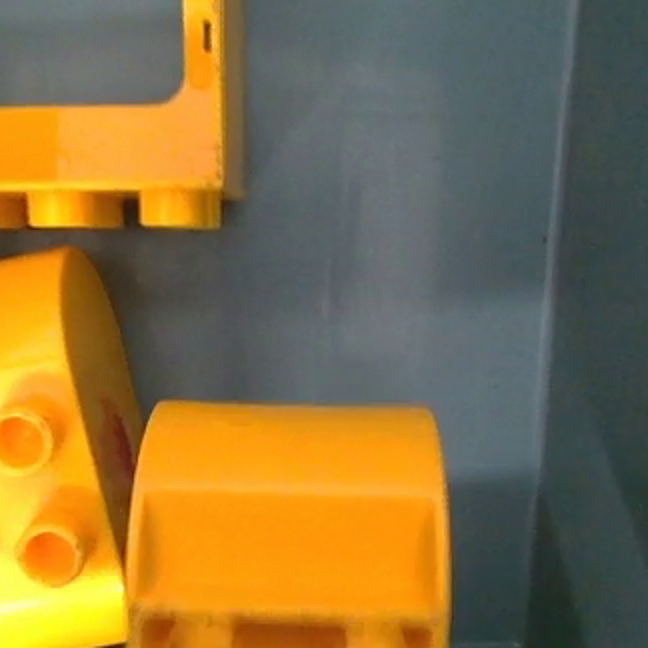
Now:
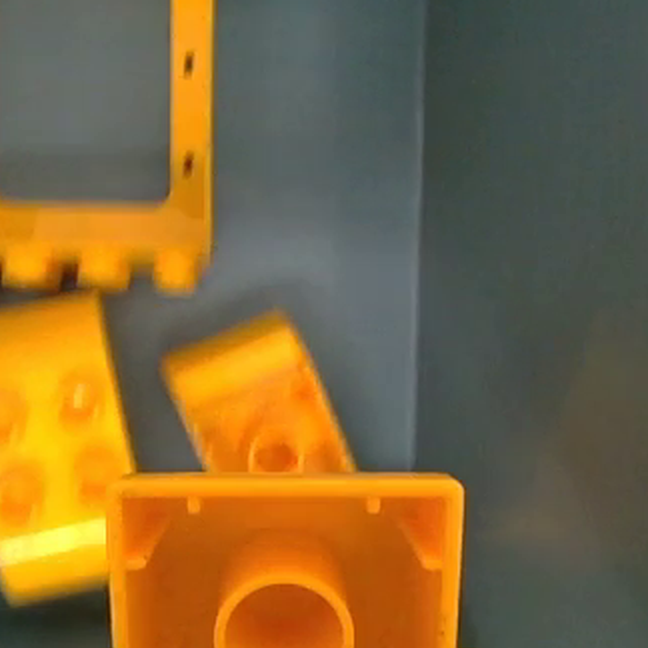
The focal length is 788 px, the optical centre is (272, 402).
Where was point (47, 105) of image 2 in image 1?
out of view
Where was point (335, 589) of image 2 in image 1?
moved
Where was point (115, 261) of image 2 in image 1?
[79, 201]
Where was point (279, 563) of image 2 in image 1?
moved
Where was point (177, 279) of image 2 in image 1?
[179, 220]
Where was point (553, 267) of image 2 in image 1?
out of view
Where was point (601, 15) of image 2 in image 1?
out of view
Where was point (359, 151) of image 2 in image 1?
[476, 3]
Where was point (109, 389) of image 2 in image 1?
[68, 406]
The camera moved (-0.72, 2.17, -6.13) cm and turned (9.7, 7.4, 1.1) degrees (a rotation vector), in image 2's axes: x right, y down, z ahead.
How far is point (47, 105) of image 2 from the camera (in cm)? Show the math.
Same point in image 1: out of view, so can't triangulate
Depth ≈ 19.2 cm
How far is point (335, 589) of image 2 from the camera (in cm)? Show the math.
Same point in image 1: it moved, so can't triangulate
Depth ≈ 6.9 cm
